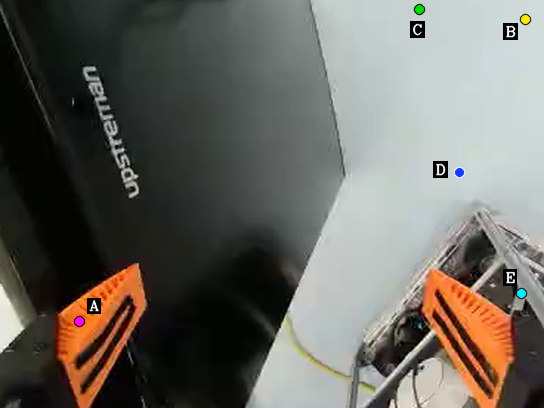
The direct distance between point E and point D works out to 0.413 meters.
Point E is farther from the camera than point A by 0.339 meters.
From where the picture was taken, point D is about 0.824 meters away.
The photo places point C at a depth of 0.747 meters.
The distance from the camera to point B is 0.697 meters.
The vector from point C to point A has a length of 0.861 meters.
